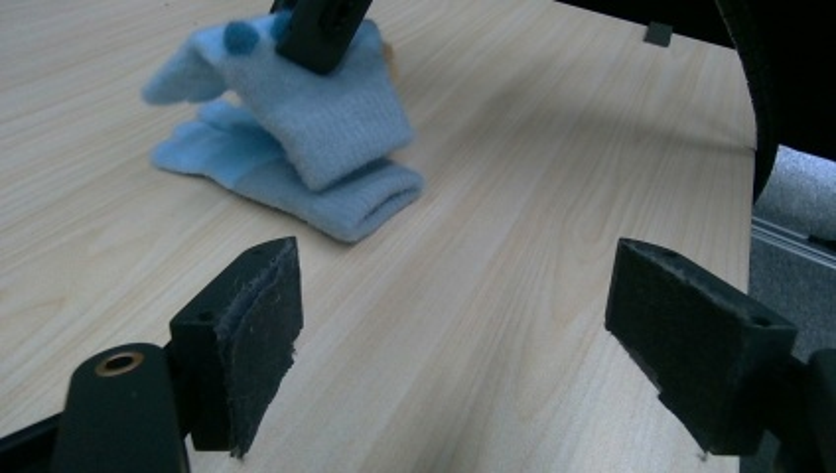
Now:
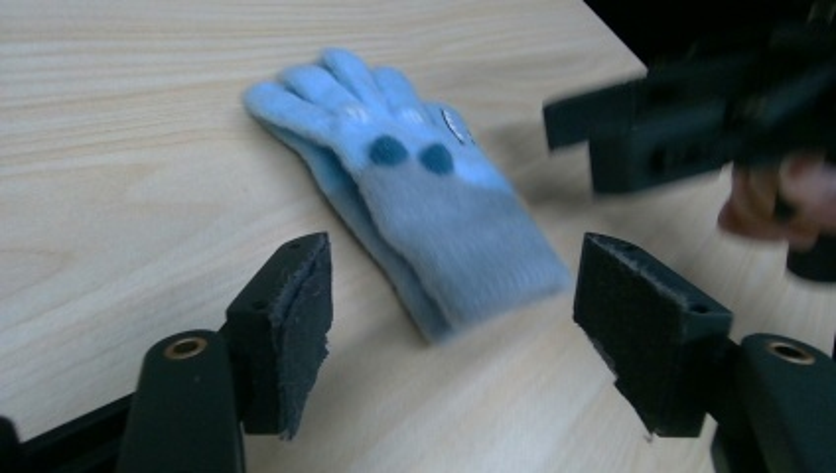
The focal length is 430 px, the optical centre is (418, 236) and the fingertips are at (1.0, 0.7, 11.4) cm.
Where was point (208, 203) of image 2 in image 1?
[148, 234]
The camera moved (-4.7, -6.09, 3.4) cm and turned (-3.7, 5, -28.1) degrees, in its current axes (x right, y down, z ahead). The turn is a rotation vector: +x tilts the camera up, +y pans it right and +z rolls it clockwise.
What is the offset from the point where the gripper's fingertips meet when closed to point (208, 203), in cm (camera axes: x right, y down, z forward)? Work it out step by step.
Match in image 1: (148, 234)
Lens distortion: small
Without the rotation = (148, 234) rotated by (3.7, -5, 28.1) degrees = (133, 60)
Disparity in y = 60 − 203 = -143 px
Pixels from centre = 60 − 236 = -176 px
Depth = (focal length × move down − pixels from centre × move ahead) / disparity = (430 × (-6.09) − (-176) × 3.4) / (-143) = (-2618.7 − (-598.4)) / (-143) = -2020.3 / (-143) = 14.1 cm
Right of the camera = (x − centre x) × depth / focal length = (208 − 418) × 14.1 / 430 = -6.9 cm
Down from the camera = (y − centre y) × depth / focal length = (203 − 236) × 14.1 / 430 = -1.1 cm
Offset = (right, down, depth) − fingertips = (-6.9, -1.1, 14.1) − (1.0, 0.7, 11.4) = (-7.9, -1.8, 2.7) cm
If I closed now, would that point be between the fingertips? no
